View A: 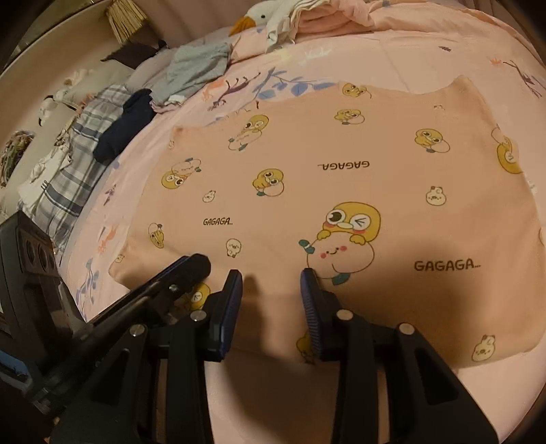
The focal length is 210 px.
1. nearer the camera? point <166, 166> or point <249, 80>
point <166, 166>
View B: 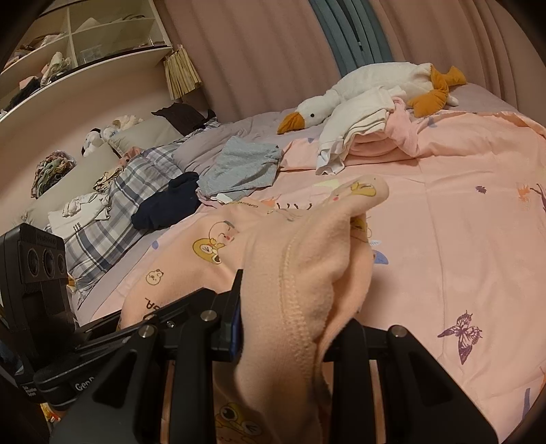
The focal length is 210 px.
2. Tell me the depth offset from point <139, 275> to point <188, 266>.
about -0.336 meters
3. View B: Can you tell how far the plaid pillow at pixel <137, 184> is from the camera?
about 0.759 meters
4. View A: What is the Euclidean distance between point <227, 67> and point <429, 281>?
about 0.669 meters
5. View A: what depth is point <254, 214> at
about 0.142 meters
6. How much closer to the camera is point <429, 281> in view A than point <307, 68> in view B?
0.988 meters
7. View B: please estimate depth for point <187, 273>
about 0.138 meters
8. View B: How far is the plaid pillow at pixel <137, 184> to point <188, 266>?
about 0.837 meters
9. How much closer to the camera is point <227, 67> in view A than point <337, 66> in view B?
0.487 meters
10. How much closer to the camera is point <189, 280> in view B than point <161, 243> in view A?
0.043 meters
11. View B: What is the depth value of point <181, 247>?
about 0.156 meters
